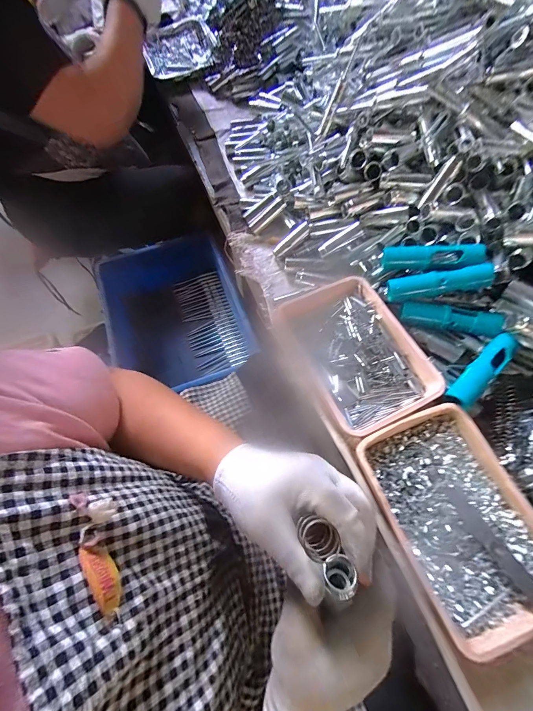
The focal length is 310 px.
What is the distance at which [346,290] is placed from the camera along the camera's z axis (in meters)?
0.444

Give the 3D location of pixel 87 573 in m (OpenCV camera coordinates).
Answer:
(-0.107, 0.131, 0.184)

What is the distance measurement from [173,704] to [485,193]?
638mm

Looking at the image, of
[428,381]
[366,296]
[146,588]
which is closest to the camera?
[146,588]

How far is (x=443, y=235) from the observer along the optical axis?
421 mm

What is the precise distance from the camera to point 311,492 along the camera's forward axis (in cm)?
21.4

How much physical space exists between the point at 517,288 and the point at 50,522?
0.528 meters

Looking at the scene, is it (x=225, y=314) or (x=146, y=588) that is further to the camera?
(x=225, y=314)

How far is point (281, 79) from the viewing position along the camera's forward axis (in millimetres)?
660

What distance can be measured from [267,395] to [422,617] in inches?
12.44

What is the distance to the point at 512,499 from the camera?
12.74 inches

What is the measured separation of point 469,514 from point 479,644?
0.352ft

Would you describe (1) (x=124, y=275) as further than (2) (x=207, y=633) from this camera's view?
Yes

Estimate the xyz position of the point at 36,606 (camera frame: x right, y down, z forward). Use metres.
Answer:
(-0.118, 0.129, 0.157)

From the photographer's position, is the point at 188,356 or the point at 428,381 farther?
the point at 188,356

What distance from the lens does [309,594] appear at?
0.198 m

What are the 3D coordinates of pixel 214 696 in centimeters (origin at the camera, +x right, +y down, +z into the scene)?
(-3.6, 23.2, 20.8)

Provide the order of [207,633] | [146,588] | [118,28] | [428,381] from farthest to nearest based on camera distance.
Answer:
[118,28], [428,381], [207,633], [146,588]

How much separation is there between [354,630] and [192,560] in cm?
13.0

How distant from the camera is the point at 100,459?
0.241 metres

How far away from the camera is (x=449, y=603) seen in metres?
0.292

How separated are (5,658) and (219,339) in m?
0.688

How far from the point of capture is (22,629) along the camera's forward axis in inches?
5.61
